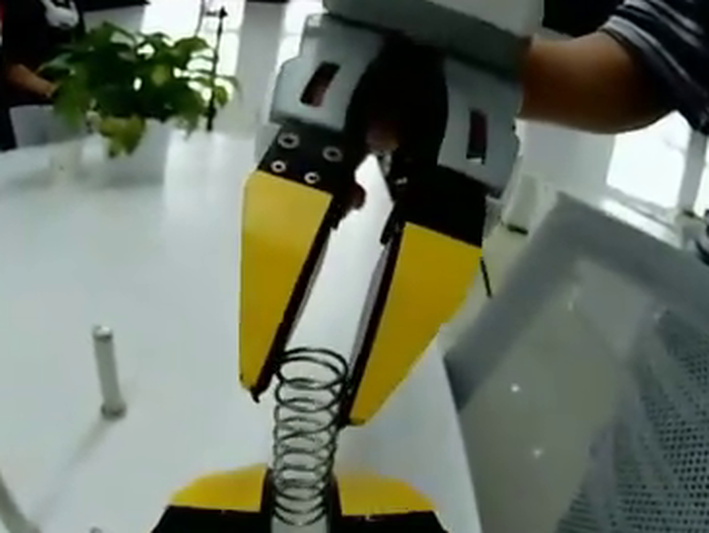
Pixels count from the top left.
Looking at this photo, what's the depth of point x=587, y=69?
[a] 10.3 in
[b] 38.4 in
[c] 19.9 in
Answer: [a] 10.3 in
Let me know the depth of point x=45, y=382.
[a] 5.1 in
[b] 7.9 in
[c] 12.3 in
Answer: [b] 7.9 in
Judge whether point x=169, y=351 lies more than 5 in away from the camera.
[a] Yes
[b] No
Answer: [a] Yes
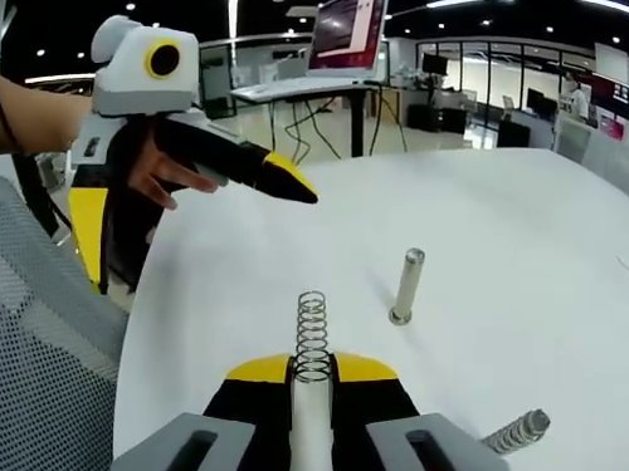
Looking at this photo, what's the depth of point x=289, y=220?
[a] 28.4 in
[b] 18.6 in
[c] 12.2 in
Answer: [c] 12.2 in
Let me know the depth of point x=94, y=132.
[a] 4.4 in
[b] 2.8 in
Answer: [a] 4.4 in
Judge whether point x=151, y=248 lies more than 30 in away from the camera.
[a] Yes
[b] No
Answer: [b] No
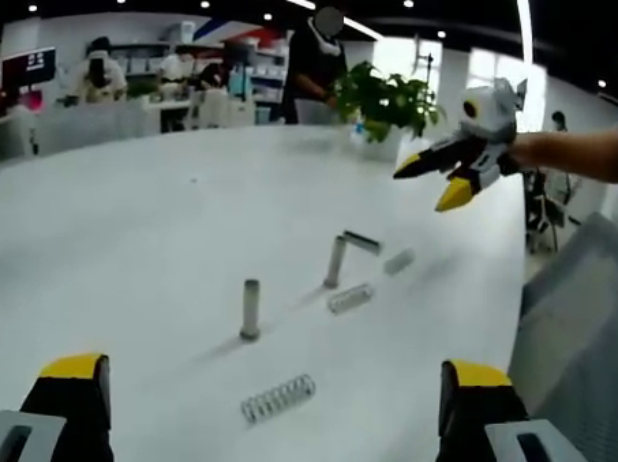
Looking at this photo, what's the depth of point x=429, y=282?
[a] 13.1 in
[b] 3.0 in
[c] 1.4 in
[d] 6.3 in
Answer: [a] 13.1 in
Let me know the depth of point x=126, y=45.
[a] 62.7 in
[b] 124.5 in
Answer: [b] 124.5 in
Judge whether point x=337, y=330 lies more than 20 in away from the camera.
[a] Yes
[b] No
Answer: [b] No
